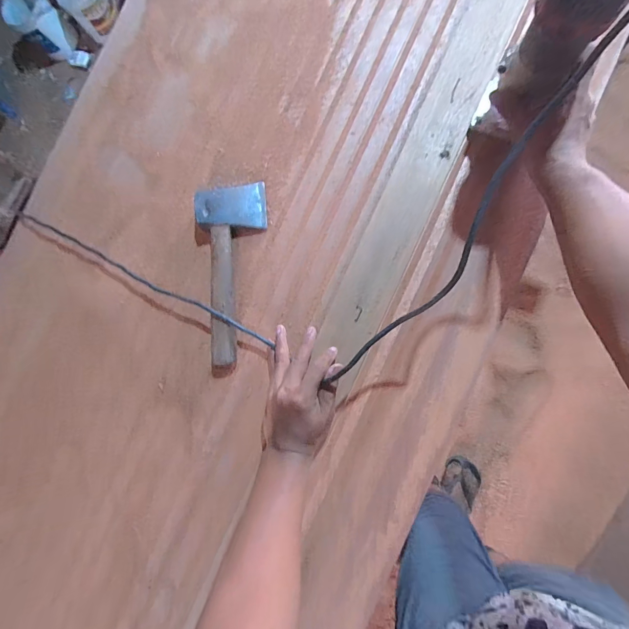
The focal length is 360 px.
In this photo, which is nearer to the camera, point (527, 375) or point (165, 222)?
point (165, 222)

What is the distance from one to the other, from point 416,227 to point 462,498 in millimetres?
971

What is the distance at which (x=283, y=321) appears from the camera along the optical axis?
1.753 feet

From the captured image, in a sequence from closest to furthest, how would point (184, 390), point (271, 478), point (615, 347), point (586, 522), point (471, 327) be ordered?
point (615, 347) < point (271, 478) < point (471, 327) < point (184, 390) < point (586, 522)

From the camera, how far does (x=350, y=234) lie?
0.525 metres

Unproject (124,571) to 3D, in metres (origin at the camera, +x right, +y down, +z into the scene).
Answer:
(-0.271, 0.367, 0.511)

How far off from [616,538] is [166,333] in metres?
1.242

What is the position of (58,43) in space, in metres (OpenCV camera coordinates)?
(-0.963, -1.018, 1.342)

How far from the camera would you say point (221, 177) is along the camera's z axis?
558 mm

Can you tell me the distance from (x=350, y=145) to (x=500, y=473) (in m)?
1.099

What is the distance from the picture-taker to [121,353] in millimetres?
568

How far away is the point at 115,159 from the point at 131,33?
216mm

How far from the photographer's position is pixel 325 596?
1.567 ft

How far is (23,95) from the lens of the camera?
145.5 cm

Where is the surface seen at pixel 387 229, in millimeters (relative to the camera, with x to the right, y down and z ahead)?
(106, -123, 516)

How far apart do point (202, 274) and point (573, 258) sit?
478mm

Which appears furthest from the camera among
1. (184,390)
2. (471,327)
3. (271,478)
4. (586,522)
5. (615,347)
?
(586,522)

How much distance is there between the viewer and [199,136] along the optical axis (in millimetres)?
574

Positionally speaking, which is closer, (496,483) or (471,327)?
(471,327)

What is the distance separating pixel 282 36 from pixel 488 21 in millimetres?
307

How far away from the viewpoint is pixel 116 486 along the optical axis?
21.26 inches

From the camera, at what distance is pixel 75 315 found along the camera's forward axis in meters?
0.591

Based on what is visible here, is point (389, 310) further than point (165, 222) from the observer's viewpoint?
No
